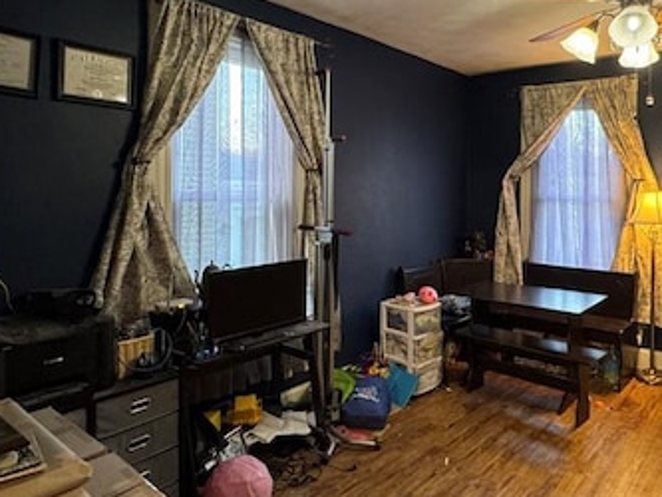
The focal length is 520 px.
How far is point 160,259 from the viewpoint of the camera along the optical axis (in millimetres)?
2801

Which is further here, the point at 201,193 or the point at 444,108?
the point at 444,108

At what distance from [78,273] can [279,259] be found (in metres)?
1.13

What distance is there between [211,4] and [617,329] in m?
3.41

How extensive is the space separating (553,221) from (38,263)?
3735 mm

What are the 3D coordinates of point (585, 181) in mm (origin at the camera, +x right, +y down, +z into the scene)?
(2209, -574, 4143)

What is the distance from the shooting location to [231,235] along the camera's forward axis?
3148 mm

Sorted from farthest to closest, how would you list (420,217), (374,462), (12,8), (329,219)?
(420,217) → (329,219) → (374,462) → (12,8)

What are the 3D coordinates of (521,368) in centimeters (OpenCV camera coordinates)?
(130, 80, 343)

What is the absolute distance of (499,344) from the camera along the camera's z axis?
356 centimetres

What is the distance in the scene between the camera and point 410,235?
4341mm

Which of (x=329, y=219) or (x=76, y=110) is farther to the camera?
(x=329, y=219)

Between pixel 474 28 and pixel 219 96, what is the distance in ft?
5.83

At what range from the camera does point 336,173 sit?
3.67 meters

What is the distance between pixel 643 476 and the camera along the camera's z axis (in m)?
2.59

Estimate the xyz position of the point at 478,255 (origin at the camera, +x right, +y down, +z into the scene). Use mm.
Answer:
(1387, 53, 4677)

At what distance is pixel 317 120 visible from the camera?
334cm

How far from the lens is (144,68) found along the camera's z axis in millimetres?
2679

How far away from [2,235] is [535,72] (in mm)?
4078

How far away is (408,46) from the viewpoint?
3.93m

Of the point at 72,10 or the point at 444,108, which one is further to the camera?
the point at 444,108

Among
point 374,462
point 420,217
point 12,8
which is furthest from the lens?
point 420,217

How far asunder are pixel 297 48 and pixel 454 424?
2537 mm
